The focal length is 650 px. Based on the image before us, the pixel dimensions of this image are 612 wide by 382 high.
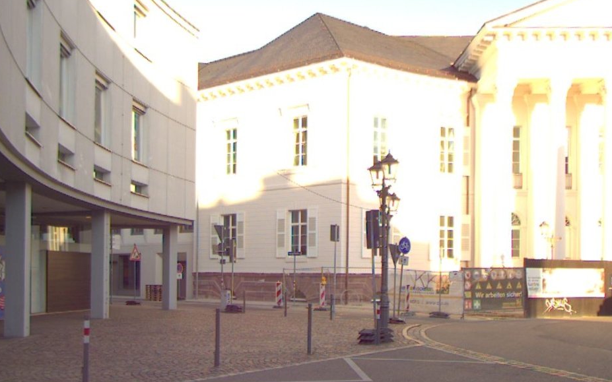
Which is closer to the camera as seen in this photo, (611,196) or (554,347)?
(554,347)

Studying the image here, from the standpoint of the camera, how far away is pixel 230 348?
1255cm

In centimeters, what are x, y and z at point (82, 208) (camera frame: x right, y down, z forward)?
(-742, 55, 2130)

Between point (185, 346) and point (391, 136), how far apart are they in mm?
28091

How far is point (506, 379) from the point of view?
8.96 m

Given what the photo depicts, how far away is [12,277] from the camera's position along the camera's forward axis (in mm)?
14623

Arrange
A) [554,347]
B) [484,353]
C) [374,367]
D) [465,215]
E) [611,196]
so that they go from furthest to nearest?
1. [465,215]
2. [611,196]
3. [554,347]
4. [484,353]
5. [374,367]

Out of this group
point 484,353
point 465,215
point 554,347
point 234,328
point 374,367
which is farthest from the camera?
point 465,215

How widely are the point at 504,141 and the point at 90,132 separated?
24402 millimetres

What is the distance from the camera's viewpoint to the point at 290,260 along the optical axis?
125 ft

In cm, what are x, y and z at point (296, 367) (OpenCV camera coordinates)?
(-15, 268, 1003)

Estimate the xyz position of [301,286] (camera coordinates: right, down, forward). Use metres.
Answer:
(-0.28, 5.28, 37.30)

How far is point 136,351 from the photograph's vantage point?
11.8 metres

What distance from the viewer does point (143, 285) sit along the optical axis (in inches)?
1632

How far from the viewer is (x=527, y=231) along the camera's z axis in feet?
132

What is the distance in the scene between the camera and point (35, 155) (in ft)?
47.4

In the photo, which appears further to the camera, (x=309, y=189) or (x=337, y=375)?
(x=309, y=189)

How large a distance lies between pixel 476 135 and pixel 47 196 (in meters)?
28.7

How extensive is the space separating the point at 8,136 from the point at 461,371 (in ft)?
29.1

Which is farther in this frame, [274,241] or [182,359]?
[274,241]

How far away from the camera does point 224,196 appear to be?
136 feet

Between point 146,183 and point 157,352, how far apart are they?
13.0m

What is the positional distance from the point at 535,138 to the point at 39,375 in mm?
36994
